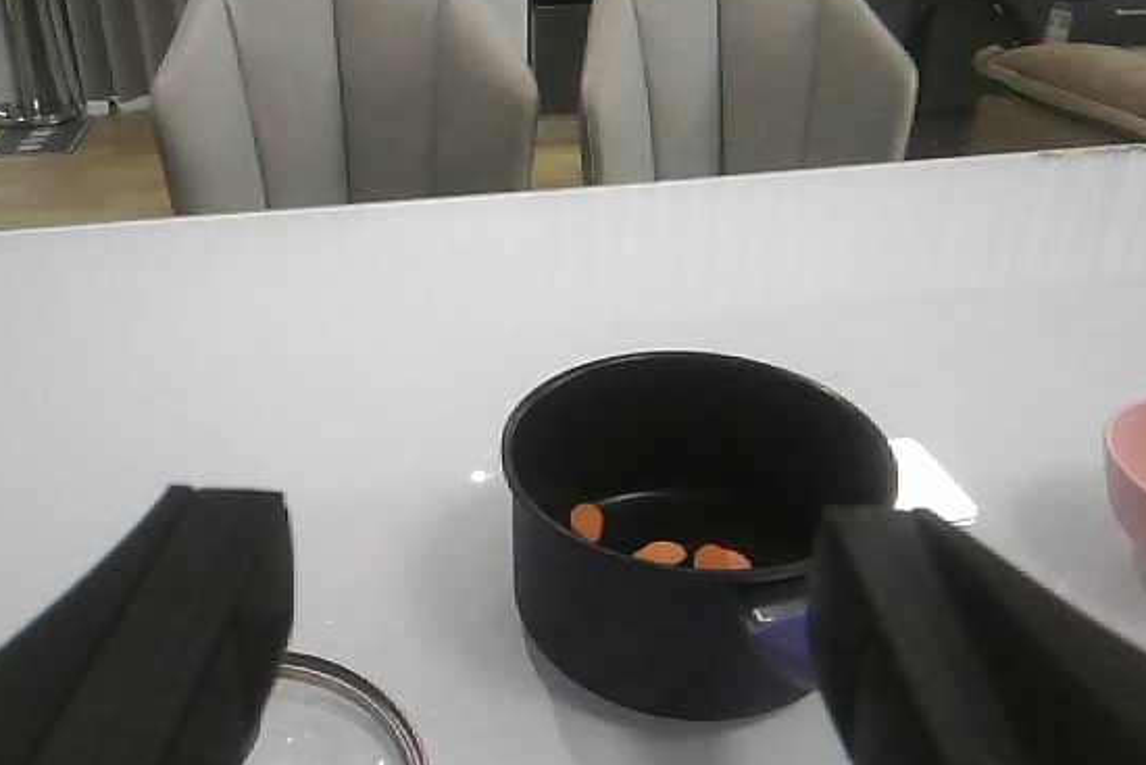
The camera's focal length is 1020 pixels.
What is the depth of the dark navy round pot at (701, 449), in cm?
49.2
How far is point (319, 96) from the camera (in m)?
1.38
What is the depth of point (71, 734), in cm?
7.3
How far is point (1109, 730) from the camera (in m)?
0.07
